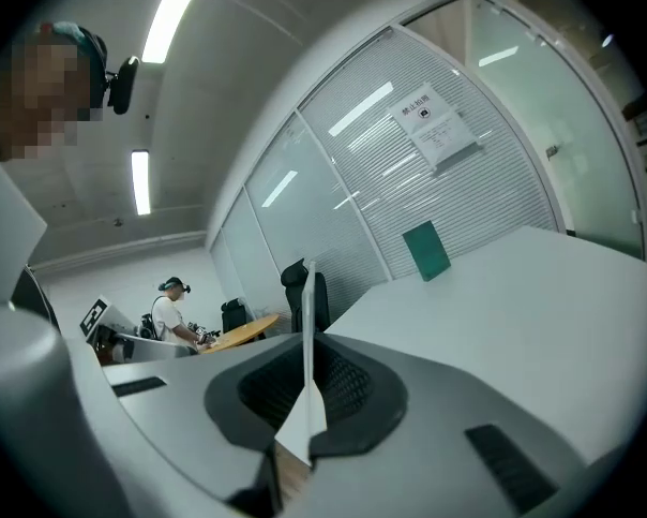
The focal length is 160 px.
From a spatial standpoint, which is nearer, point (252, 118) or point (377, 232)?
point (377, 232)

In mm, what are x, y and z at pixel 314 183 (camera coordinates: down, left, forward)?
(-619, 72, 1255)

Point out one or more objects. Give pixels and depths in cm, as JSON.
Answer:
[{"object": "card", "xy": [427, 251], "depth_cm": 71.2}]

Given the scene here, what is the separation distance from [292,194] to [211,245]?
280.2 cm

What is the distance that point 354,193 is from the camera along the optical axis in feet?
3.542

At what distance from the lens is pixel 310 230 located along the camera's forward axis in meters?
1.397

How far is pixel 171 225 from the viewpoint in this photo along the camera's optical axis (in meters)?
2.904

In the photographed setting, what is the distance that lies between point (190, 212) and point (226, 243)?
1.641 metres

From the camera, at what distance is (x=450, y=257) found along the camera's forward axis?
80.6cm

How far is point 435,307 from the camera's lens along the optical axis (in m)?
0.468

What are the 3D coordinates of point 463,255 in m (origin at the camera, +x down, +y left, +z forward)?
(-0.014, -0.764, 0.732)

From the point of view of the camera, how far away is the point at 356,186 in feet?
3.469

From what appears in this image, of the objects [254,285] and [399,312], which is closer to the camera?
[399,312]

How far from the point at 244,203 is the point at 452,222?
2.206 m

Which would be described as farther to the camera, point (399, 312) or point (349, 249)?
point (349, 249)

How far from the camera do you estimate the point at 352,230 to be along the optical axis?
1.156 m

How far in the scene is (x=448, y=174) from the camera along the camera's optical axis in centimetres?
71.4

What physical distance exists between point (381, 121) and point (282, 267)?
158.6cm
